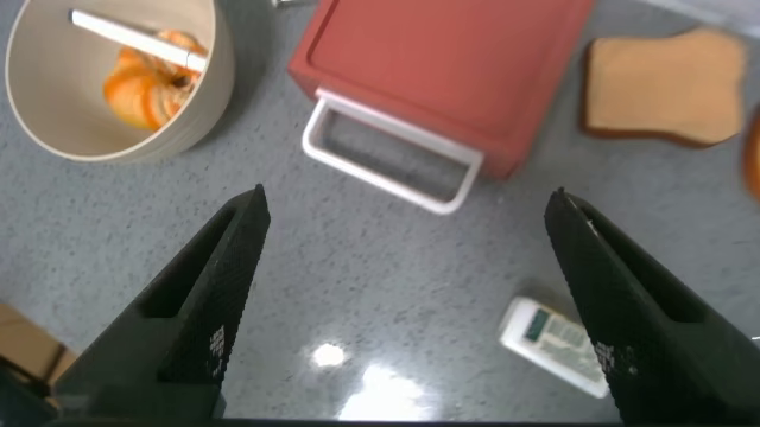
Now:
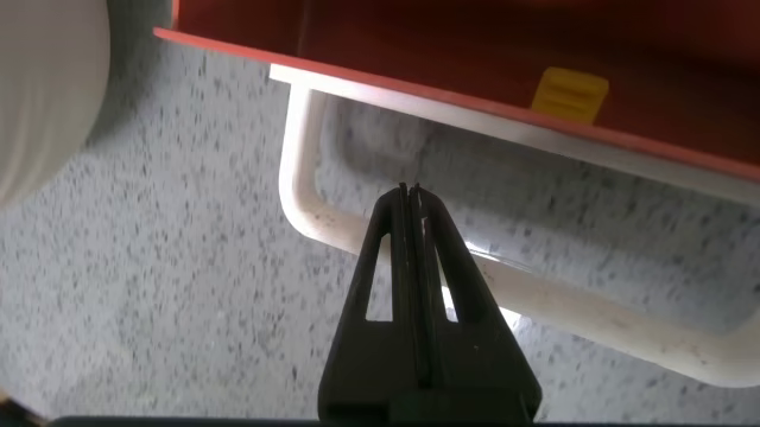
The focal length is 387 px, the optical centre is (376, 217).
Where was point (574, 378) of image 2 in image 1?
[392, 286]
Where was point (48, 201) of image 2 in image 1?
[136, 176]
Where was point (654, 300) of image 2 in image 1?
[424, 248]
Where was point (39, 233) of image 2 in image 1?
[119, 193]
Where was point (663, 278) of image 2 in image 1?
[427, 239]
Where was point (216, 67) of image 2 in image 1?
[264, 130]
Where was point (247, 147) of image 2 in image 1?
[267, 165]
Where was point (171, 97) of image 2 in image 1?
[236, 138]
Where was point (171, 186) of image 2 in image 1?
[219, 178]
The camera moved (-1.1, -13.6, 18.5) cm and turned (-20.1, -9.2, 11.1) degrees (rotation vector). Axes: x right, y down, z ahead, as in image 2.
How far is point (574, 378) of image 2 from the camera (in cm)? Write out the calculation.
Match in image 1: (392, 286)
Lens distortion: small
With the camera's turn undone = (392, 286) rotated by (20.1, 9.2, -11.1) degrees = (455, 139)
Parallax in y = 139 - 378 = -239 px
Pixels from centre = 139 - 217 = -78 px
Depth = (focal length × move down - pixels from centre × move ahead) / parallax = (387 × (-13.6) - (-78) × 18.5) / (-239) = (-5263.2 - (-1443)) / (-239) = -3820.2 / (-239) = 16.0 cm
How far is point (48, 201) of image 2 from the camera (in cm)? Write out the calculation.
Match in image 1: (136, 176)
Lens distortion: small
With the camera's turn undone = (136, 176) rotated by (20.1, 9.2, -11.1) degrees = (184, 81)
Parallax in x = 184 - 48 = 136 px
Pixels from centre = 184 - 376 = -192 px
Depth = (focal length × move right - pixels from centre × move ahead) / parallax = (387 × (-1.1) - (-192) × 18.5) / 136 = (-425.7 - (-3552)) / 136 = 3126.3 / 136 = 23.0 cm
